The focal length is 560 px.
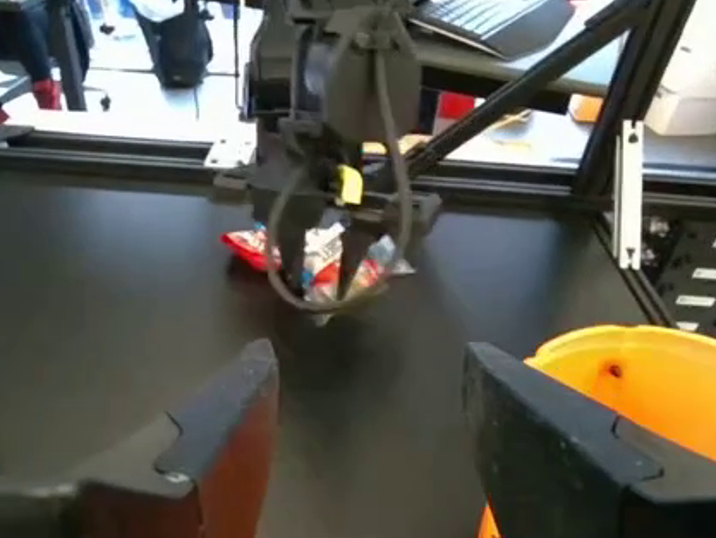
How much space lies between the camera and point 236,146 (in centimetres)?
66.4

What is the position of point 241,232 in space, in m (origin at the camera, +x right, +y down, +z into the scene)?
(-0.110, -0.034, 0.515)

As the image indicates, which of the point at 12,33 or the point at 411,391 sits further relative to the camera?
the point at 12,33

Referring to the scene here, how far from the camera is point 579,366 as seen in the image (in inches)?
11.43

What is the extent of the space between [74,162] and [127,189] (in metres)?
0.081

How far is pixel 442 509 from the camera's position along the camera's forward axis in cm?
34.8

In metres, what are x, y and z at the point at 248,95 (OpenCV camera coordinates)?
(-0.120, -0.189, 0.596)

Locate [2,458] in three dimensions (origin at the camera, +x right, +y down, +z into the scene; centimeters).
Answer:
(-23.0, 12.2, 33.5)

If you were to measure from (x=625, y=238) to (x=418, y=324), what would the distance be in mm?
253

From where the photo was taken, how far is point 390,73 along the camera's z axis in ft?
1.084

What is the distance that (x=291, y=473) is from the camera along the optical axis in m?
0.353

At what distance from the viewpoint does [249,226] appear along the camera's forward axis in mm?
571

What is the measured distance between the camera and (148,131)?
68.6 centimetres

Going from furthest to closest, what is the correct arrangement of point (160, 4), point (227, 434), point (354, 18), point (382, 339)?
point (160, 4) → point (382, 339) → point (354, 18) → point (227, 434)

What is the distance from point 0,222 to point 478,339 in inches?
18.93

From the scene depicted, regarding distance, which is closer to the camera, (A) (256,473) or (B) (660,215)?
(A) (256,473)

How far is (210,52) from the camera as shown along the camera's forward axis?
2878 millimetres

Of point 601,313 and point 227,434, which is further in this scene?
point 601,313

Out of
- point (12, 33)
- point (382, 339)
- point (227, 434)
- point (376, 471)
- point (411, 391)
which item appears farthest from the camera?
point (12, 33)

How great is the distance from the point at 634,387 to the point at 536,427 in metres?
0.269

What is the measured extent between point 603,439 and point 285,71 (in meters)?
0.528

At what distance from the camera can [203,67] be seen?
9.349 ft

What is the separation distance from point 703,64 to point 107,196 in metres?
3.035
